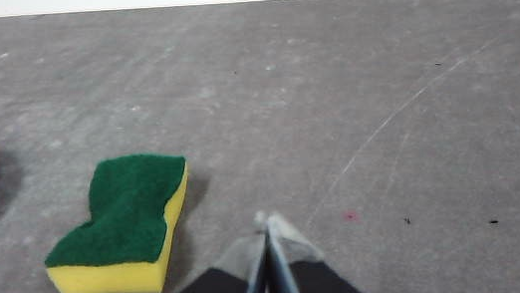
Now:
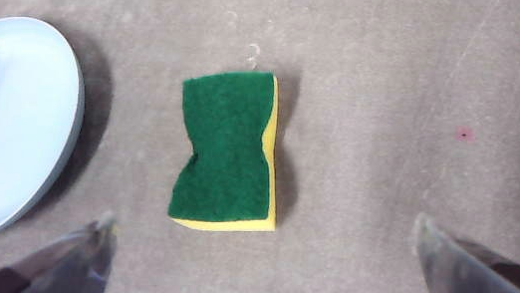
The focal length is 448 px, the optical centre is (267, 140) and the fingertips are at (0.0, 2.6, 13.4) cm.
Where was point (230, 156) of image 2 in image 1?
[130, 210]
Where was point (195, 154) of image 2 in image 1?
[92, 221]
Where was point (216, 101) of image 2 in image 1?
[128, 171]
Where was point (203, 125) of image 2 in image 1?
[109, 190]
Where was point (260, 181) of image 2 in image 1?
[156, 232]
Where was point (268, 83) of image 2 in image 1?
[180, 163]
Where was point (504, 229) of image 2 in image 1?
[392, 284]
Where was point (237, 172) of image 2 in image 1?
[134, 223]
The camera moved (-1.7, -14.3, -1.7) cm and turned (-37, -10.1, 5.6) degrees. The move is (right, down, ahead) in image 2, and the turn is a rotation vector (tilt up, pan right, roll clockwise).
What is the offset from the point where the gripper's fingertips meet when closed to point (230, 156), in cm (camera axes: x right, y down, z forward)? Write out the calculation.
Match in image 1: (130, 210)
Lens distortion: small
With the camera's turn undone = (130, 210) rotated by (37, 10.1, -5.6) degrees = (198, -85)
Disparity in y = -85 - 156 = -241 px
Pixels from centre = -85 - 140 = -225 px
Depth = (focal length * move down - pixels from centre * move ahead) / disparity = (448 * (-14.3) - (-225) * (-1.7)) / (-241) = (-6406.4 - 382.5) / (-241) = -6788.9 / (-241) = 28.2 cm
Right of the camera = (x - centre x) * depth / focal length = (230 - 267) * 28.2 / 448 = -2.3 cm
Down from the camera = (y - centre y) * depth / focal length = (156 - 140) * 28.2 / 448 = 1.0 cm
From the fingertips = (right, down, depth) - fingertips = (-2.3, 1.0, 28.2) - (0.0, 2.6, 13.4) = (-2.3, -1.6, 14.8) cm
If I closed now, would that point be between the fingertips? no
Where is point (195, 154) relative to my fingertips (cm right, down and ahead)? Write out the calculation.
Match in image 1: (92, 221)
Lens distortion: small
With the camera's turn undone = (92, 221) rotated by (37, 10.1, -5.6) degrees = (163, -68)
Disparity in y = -68 - 154 = -222 px
Pixels from centre = -68 - 140 = -208 px
Depth = (focal length * move down - pixels from centre * move ahead) / disparity = (448 * (-14.3) - (-208) * (-1.7)) / (-222) = (-6406.4 - 353.6) / (-222) = -6760 / (-222) = 30.5 cm
Right of the camera = (x - centre x) * depth / focal length = (195 - 267) * 30.5 / 448 = -4.9 cm
Down from the camera = (y - centre y) * depth / focal length = (154 - 140) * 30.5 / 448 = 1.0 cm
From the fingertips = (right, down, depth) - fingertips = (-4.9, 1.0, 30.5) - (0.0, 2.6, 13.4) = (-4.9, -1.6, 17.1) cm
If I closed now, would that point be between the fingertips? no
